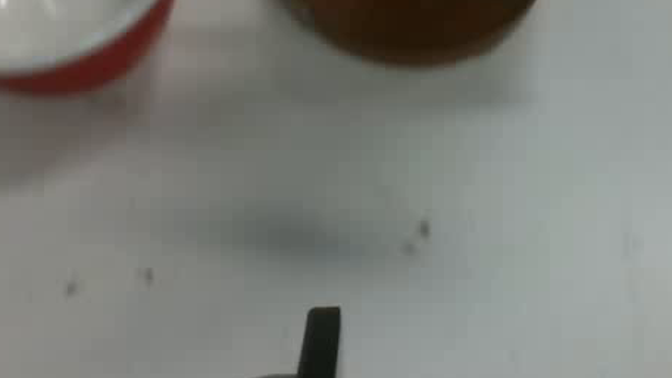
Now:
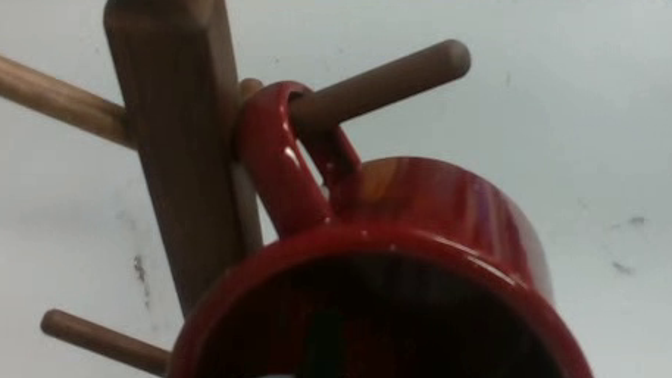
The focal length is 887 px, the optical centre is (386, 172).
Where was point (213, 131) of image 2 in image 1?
out of view
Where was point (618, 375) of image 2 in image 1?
out of view
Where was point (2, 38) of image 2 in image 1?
out of view
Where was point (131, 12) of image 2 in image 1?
out of view
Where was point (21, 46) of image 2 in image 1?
out of view
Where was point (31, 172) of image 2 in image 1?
out of view
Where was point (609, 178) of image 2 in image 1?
out of view
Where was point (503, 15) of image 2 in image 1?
out of view
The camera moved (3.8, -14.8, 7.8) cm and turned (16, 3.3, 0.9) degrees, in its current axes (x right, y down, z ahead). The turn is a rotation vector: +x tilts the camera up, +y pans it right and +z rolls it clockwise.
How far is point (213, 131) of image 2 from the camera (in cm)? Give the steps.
In image 1: out of view, so can't triangulate
Depth by eye ≈ 21.0 cm
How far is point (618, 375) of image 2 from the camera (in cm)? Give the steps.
In image 1: out of view, so can't triangulate
Depth by eye ≈ 49.7 cm
